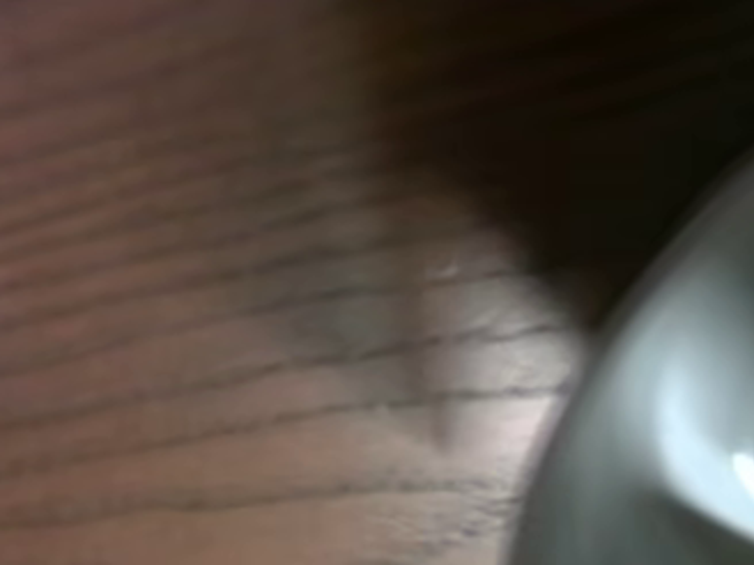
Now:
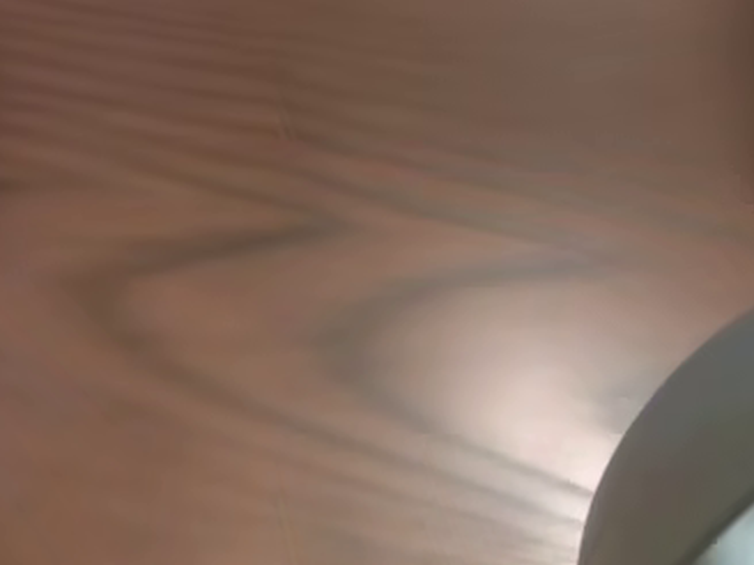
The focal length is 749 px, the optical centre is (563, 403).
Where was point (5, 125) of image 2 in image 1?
out of view
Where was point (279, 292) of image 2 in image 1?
out of view
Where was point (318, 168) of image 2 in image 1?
out of view
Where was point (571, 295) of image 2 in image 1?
out of view
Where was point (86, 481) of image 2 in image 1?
out of view
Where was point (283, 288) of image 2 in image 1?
out of view
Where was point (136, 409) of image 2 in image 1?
out of view
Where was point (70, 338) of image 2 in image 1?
out of view
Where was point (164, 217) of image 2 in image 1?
out of view
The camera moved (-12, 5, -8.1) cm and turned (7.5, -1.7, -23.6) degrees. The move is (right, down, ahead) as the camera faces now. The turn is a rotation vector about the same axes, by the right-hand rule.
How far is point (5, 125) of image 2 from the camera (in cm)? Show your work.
Match in image 1: out of view, so can't triangulate
Depth ≈ 24.3 cm
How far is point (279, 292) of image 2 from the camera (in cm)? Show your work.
Match in image 1: out of view, so can't triangulate
Depth ≈ 24.0 cm
